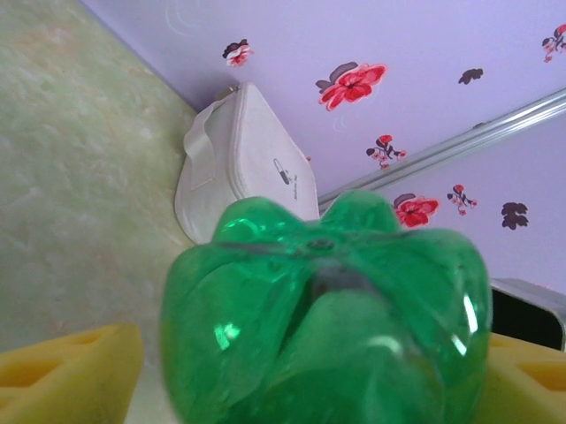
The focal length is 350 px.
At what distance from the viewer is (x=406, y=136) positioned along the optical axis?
2.366 ft

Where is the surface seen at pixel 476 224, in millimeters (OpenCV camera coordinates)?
(385, 26, 688)

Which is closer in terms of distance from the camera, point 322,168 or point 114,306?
point 114,306

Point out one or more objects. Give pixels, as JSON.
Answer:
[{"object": "bottle", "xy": [327, 327]}]

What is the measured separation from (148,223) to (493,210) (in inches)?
25.41

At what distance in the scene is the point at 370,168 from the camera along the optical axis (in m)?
0.792

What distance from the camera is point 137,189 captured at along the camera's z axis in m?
0.350

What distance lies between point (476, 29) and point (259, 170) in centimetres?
42.8

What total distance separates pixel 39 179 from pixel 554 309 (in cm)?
31.5

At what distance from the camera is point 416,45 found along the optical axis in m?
0.547

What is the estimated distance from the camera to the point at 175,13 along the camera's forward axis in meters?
0.445

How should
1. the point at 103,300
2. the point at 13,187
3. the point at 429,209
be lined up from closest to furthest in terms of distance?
the point at 13,187
the point at 103,300
the point at 429,209

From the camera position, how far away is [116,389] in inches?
3.43

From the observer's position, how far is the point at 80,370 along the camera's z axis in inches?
2.79

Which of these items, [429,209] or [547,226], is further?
[429,209]

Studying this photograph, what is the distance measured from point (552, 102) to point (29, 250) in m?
0.868

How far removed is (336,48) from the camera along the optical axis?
52.7 centimetres

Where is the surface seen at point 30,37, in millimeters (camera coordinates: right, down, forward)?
(-225, -155, 307)
